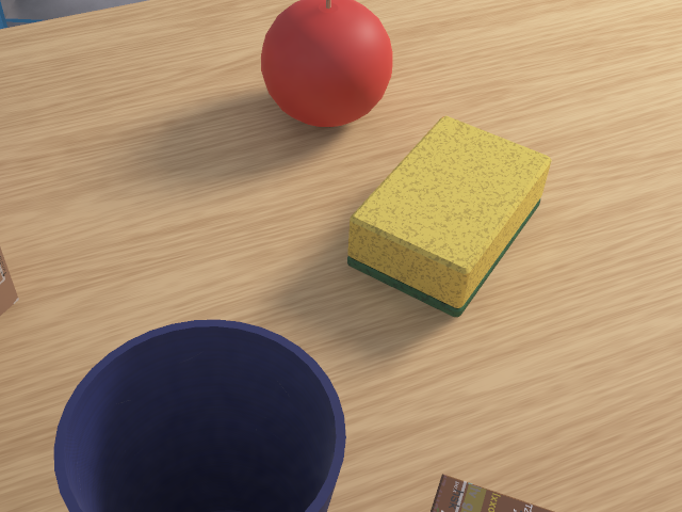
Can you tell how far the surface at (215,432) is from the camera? About 12.8 inches.
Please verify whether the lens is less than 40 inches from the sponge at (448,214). Yes.
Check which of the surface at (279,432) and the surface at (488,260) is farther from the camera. The surface at (488,260).
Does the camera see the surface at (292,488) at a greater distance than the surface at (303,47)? No.
